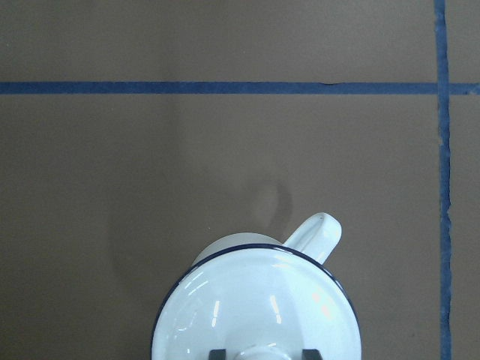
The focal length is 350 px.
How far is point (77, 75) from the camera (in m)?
0.279
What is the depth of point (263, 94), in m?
0.285
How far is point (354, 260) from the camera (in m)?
0.287
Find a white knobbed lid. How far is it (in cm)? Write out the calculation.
Position in the image: (250, 298)
Edges: (163, 301), (349, 301)
Span in the image = 349 - 163 = 186 px
Actual span: about 9.5 cm
Distance from the camera = focal length * actual span / span in the image = 350 * 9.5 / 186 = 17.9 cm
